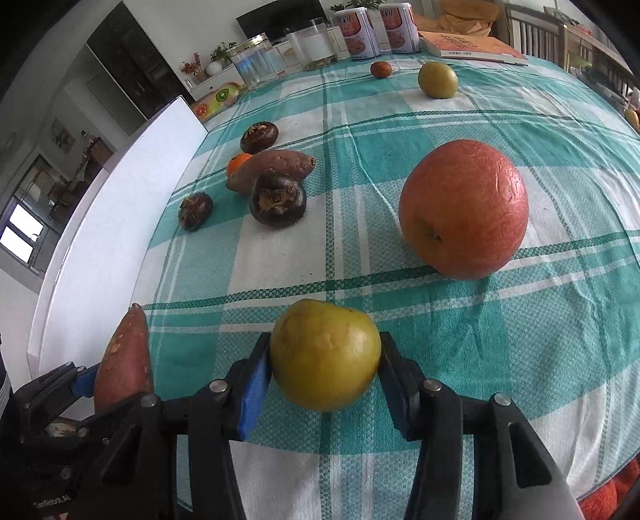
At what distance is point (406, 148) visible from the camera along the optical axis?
18.3 centimetres

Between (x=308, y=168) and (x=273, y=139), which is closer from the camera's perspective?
(x=308, y=168)

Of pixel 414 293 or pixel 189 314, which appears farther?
pixel 189 314

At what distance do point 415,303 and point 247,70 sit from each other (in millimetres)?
554

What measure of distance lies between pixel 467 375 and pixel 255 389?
0.099m

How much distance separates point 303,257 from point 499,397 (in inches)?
5.43

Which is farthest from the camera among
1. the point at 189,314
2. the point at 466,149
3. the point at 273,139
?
the point at 273,139

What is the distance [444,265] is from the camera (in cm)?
10.6

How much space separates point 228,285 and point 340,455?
139mm

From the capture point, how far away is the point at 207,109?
0.402 m

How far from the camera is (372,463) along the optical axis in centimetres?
9.5

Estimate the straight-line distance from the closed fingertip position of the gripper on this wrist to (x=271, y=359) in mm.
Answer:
38

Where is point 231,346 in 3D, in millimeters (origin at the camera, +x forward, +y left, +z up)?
(151, 61, -47)

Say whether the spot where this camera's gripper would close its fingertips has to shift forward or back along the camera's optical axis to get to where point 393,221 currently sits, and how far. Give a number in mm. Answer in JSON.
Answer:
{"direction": "forward", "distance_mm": 24}

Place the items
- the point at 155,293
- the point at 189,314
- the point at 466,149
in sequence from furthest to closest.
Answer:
the point at 155,293
the point at 189,314
the point at 466,149

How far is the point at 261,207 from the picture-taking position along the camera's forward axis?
0.560 ft

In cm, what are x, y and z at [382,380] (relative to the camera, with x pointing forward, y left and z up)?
(9.4, -2.5, -4.4)

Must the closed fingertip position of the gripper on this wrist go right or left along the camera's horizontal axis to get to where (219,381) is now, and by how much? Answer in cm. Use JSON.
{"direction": "left", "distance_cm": 3.9}

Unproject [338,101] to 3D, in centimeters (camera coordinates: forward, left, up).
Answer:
(26.4, -1.9, 22.8)

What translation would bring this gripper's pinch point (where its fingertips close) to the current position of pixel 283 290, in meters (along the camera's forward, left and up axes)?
(0.028, 0.027, 0.027)

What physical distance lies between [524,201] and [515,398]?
0.313ft

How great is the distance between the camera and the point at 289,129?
0.260 metres

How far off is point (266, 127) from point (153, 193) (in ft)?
0.579

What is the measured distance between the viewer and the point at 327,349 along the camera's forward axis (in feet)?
0.287

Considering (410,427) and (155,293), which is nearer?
(410,427)

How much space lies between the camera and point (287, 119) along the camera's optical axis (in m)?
0.278

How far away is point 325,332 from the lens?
0.090 m
